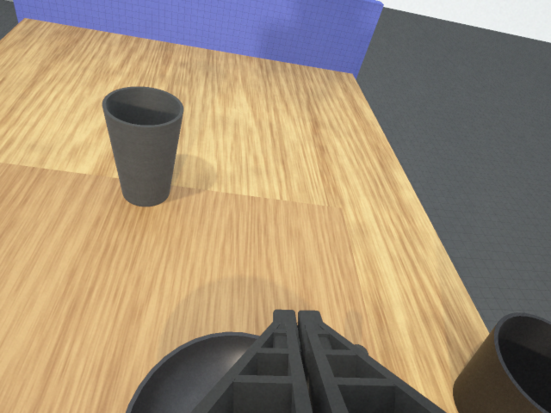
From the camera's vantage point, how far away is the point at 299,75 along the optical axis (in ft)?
2.418

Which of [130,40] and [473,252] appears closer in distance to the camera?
[130,40]

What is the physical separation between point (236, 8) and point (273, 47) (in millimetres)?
99

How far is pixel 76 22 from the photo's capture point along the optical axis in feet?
2.233

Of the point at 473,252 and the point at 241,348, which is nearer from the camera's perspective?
the point at 241,348

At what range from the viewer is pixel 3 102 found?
48.7cm

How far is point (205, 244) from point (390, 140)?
76.63 inches

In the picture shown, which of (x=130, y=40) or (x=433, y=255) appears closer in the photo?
(x=433, y=255)

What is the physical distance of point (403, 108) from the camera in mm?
2492

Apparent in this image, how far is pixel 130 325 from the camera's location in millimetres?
313

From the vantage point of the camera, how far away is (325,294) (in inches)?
14.84

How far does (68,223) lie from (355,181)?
1.152 feet

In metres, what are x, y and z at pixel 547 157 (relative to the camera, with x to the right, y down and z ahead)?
(1.722, -0.308, 2.418)

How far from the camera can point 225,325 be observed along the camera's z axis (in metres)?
0.331

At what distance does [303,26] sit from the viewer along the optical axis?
722mm

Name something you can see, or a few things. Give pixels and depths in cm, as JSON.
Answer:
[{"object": "cup", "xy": [522, 360], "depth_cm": 32.4}]

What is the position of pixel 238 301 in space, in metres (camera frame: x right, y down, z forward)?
(-0.034, 0.087, 0.350)

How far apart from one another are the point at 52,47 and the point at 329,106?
1.522ft
